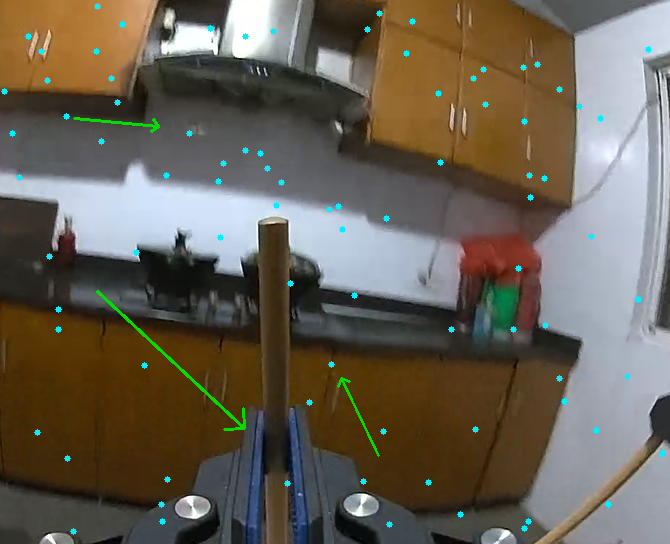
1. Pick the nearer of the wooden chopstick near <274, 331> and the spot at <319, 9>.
wooden chopstick near <274, 331>
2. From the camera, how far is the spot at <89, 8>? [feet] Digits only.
4.2
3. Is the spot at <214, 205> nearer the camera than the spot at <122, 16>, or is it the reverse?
spot at <122, 16>
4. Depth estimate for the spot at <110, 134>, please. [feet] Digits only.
5.6
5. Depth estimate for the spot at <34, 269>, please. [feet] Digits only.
5.0
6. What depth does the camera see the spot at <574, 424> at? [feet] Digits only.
5.7
